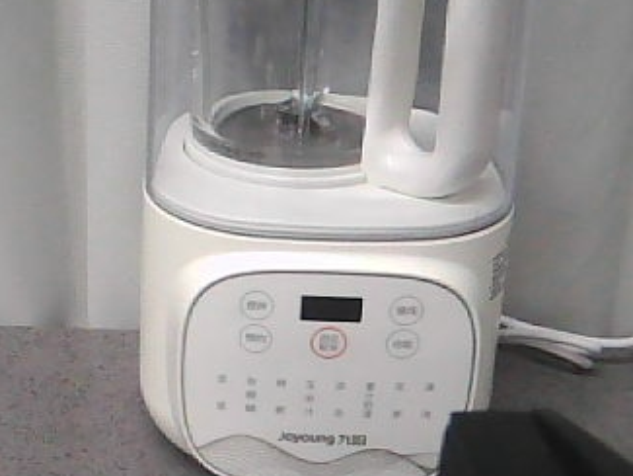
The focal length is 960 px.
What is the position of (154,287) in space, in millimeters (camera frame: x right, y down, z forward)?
(-85, 26, 507)

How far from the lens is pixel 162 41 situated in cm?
55.5

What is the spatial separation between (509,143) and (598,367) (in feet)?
0.790

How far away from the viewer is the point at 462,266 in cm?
48.3

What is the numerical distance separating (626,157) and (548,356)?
0.467ft

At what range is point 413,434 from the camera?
0.505 m

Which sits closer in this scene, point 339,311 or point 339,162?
point 339,311

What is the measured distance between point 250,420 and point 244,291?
7.3cm

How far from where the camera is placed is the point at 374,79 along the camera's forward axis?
19.40 inches

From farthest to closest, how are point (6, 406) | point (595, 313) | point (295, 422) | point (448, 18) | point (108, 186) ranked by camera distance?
point (595, 313)
point (108, 186)
point (6, 406)
point (295, 422)
point (448, 18)

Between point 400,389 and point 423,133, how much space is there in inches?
5.11

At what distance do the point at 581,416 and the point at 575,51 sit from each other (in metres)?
0.227

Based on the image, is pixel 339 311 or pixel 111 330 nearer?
pixel 339 311

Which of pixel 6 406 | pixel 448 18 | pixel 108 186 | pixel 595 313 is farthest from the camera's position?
pixel 595 313

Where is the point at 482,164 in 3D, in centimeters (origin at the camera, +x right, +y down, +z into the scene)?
(8.1, -3.6, 49.1)

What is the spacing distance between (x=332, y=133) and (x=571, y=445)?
0.425 m

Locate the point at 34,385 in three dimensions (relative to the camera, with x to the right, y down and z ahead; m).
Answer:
(-0.184, 0.097, 0.620)

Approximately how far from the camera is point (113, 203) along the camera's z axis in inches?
25.40

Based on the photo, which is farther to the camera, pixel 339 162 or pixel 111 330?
pixel 111 330

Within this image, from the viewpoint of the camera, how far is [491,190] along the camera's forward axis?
50.3 cm

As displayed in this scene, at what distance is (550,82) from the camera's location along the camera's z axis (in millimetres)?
637

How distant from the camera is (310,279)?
46.7 cm

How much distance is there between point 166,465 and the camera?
1.827 ft
